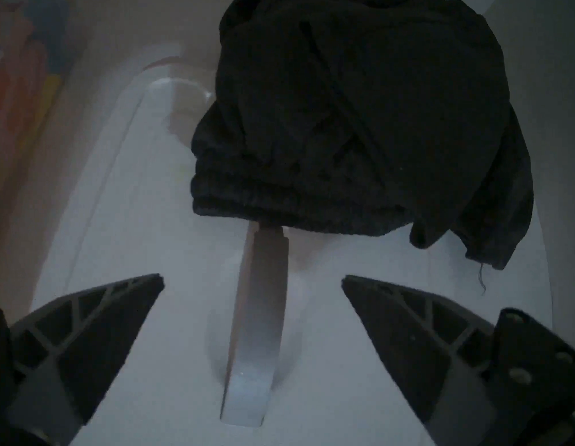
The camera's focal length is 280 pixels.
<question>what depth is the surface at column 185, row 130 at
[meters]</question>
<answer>About 0.219 m.</answer>
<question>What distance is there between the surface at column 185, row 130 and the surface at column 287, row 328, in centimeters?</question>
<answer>About 17.3 cm.</answer>
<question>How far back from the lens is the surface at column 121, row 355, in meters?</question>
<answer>About 0.078 m.</answer>
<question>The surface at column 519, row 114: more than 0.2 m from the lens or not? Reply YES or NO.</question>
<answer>YES.</answer>
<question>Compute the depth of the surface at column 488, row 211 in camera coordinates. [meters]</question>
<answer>About 0.186 m.</answer>
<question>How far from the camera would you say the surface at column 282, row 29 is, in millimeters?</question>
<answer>About 148 mm.</answer>
